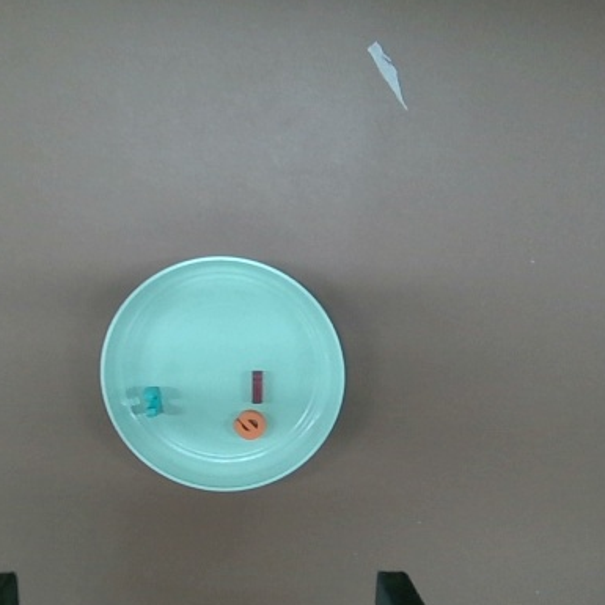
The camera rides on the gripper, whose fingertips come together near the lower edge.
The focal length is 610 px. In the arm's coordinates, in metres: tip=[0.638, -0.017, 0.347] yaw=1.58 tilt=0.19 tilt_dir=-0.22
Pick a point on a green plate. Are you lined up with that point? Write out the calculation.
Green plate: at (201, 310)
Spot straight below the gripper: (242, 316)
Error right in the image ≈ -0.033 m
Error up in the image ≈ 0.005 m
Image right, in the arm's axes = (cos(yaw), sin(yaw)) = (cos(1.58), sin(1.58)) = (-0.009, 1.000)
Image up, in the arm's axes = (-sin(yaw), cos(yaw)) = (-1.000, -0.009)
Move = error right × image right + error up × image up = -0.033 × (-0.009, 1.000) + 0.005 × (-1.000, -0.009) = (-0.005, -0.033) m
Target = tip + move = (0.638, -0.017) + (-0.005, -0.033) = (0.633, -0.050) m
Distance to move = √((-0.005)² + (-0.033)²) = 0.033 m
Lined up (within 0.02 m)? 0.033 ≥ 0.02, so no
